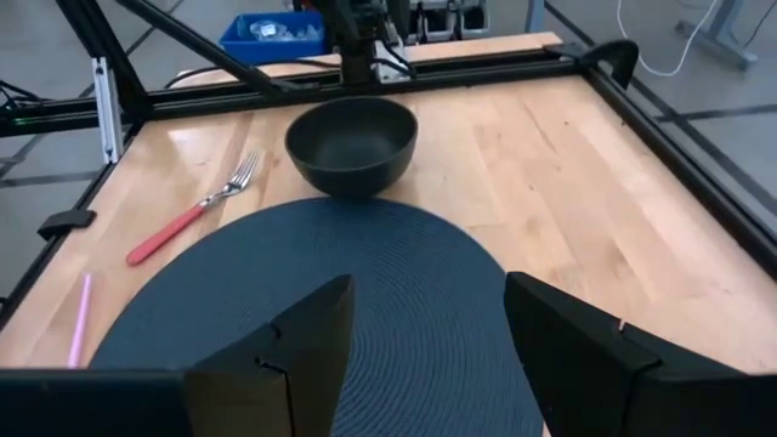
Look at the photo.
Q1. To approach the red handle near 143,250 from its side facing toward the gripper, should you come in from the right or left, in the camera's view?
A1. right

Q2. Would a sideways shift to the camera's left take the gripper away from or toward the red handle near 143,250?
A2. toward

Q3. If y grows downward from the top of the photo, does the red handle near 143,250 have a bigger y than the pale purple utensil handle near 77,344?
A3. no

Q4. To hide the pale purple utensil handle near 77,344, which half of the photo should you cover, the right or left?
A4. left

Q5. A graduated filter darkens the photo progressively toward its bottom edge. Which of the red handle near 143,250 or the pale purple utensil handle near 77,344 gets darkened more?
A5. the pale purple utensil handle

